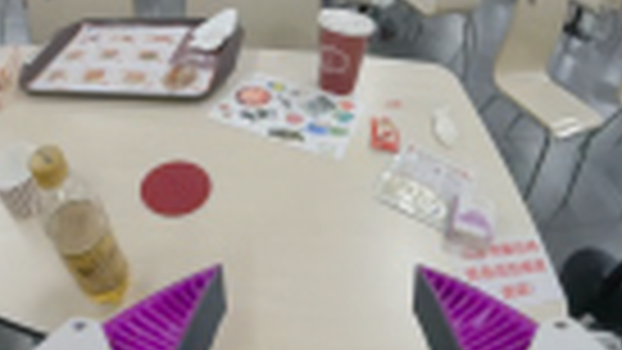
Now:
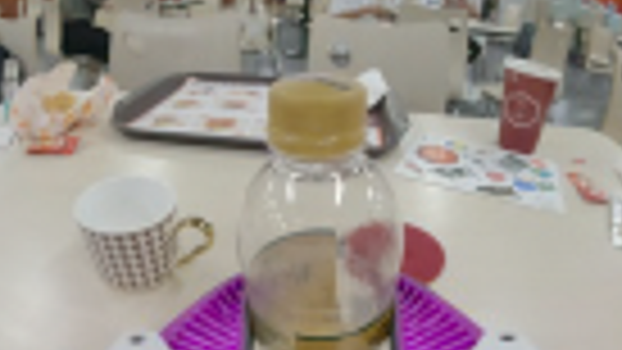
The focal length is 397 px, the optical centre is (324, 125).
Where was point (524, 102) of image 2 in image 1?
[334, 54]
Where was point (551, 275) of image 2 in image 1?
[290, 216]
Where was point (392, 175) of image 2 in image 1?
[203, 118]
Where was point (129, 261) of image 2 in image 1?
[17, 203]
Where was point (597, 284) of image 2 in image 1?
[329, 231]
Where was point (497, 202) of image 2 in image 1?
[280, 145]
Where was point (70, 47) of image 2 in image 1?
out of view
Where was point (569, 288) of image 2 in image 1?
[300, 230]
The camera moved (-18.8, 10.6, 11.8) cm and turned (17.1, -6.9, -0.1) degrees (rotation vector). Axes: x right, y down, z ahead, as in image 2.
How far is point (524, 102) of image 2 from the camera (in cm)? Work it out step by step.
Match in image 1: (334, 54)
Lens distortion: too large to triangulate
Depth ~ 50.3 cm
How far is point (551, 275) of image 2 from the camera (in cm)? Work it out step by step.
Match in image 1: (290, 216)
Lens distortion: too large to triangulate
Depth ~ 28.9 cm
